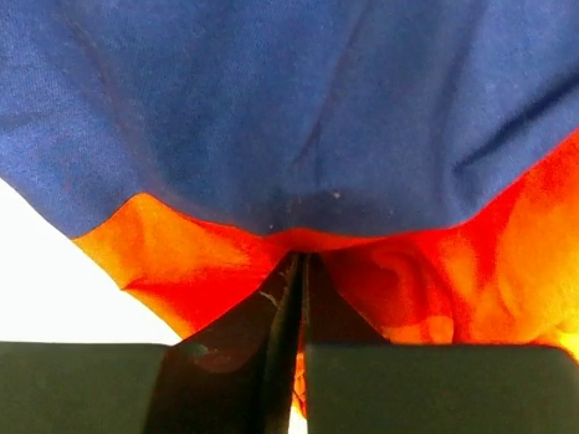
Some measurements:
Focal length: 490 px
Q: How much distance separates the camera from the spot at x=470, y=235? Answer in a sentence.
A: The estimated depth of the spot at x=470, y=235 from the camera is 0.129 metres.
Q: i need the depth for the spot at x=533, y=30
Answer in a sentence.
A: The distance from the camera to the spot at x=533, y=30 is 0.100 metres.
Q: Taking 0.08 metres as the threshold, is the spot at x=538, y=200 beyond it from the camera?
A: Yes
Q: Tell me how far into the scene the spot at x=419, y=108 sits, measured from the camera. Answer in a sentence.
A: The estimated depth of the spot at x=419, y=108 from the camera is 0.111 metres.
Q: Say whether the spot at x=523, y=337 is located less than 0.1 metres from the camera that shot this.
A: No
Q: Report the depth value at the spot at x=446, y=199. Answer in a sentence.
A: Seen from the camera, the spot at x=446, y=199 lies at a depth of 0.121 metres.
